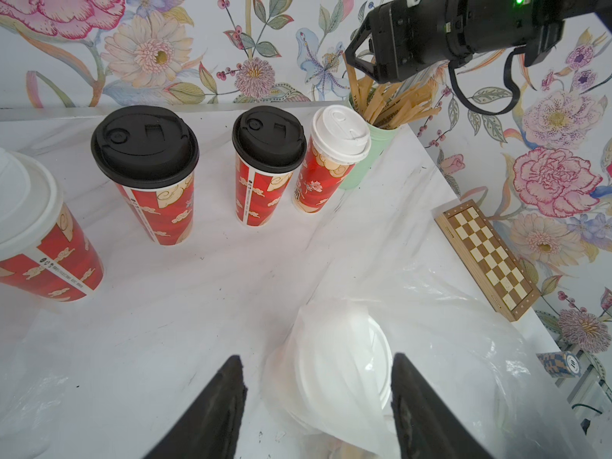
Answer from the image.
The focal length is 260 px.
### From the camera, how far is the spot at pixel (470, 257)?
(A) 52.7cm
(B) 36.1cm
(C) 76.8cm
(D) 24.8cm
(A) 52.7cm

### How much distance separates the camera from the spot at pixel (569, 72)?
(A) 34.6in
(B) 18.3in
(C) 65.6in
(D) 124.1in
(B) 18.3in

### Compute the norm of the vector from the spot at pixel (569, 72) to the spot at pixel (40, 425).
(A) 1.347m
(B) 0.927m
(B) 0.927m

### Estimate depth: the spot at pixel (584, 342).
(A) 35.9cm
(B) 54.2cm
(B) 54.2cm

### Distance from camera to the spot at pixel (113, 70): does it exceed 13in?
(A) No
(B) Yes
(B) Yes

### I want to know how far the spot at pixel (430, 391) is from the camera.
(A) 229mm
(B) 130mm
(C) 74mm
(C) 74mm

